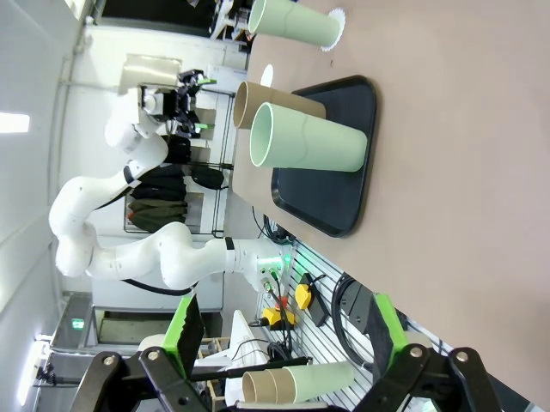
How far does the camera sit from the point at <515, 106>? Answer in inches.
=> 9.0in
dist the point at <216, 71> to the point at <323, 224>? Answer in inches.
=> 152.4in
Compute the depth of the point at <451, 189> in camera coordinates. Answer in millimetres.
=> 309mm
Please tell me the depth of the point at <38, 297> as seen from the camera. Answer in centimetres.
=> 297.6cm
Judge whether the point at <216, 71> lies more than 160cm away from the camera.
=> yes
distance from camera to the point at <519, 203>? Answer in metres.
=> 0.230m
